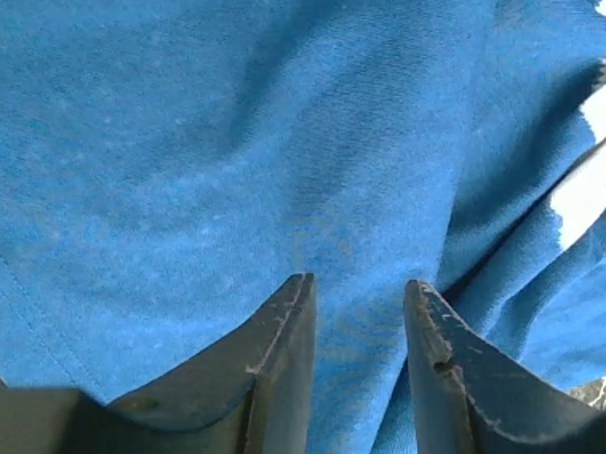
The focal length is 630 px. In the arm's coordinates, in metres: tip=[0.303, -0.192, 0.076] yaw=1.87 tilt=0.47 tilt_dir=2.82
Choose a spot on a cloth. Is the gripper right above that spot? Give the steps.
Cloth: at (517, 66)
Where the gripper would land: (313, 195)
Error right in the picture: about 0.068 m
Error up in the picture: about 0.036 m
Picture right, in the arm's axes = (cos(yaw), sin(yaw)) = (cos(1.87), sin(1.87)) = (-0.295, 0.956)
Picture up, in the arm's axes = (-sin(yaw), cos(yaw)) = (-0.956, -0.295)
Move = error right * picture right + error up * picture up = 0.068 * (-0.295, 0.956) + 0.036 * (-0.956, -0.295) = (-0.054, 0.054) m
Goal = tip + move = (0.303, -0.192) + (-0.054, 0.054) = (0.249, -0.138) m
Length of the move = sqrt((-0.054)^2 + 0.054^2) = 0.076 m
Lined up (within 0.02 m)? 0.076 >= 0.02, so no
